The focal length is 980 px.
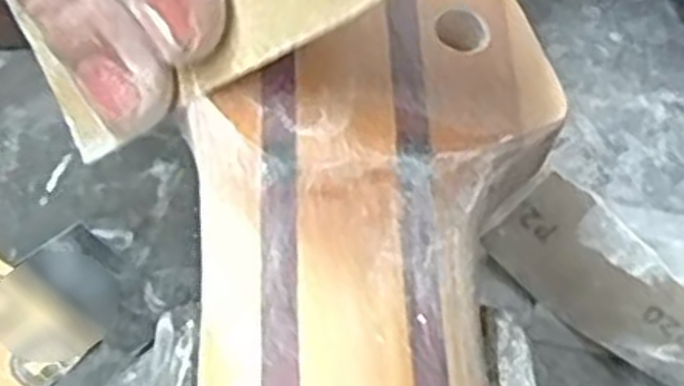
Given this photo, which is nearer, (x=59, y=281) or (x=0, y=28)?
(x=59, y=281)

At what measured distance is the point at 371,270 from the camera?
0.472 feet

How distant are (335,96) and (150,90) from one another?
0.094 ft

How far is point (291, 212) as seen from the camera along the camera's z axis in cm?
14.7

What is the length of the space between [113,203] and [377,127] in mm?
167

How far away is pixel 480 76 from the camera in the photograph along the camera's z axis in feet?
0.527

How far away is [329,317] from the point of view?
0.140 meters

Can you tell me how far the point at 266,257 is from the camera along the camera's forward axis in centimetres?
14.5

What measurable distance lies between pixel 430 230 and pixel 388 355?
0.022 metres

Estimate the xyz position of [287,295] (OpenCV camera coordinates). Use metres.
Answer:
(-0.008, 0.015, 0.142)

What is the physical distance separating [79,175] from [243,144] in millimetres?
170

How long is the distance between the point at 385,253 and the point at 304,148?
0.020 m

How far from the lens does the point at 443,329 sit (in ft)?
0.466

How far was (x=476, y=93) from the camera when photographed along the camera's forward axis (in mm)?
159

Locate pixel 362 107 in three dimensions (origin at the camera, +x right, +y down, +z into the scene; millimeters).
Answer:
(3, -14, 156)

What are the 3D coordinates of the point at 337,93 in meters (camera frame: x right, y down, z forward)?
(-0.001, -0.016, 0.157)

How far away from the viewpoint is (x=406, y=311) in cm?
14.2

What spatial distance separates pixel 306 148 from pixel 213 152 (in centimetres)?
1.4

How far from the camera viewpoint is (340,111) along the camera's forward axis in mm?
154
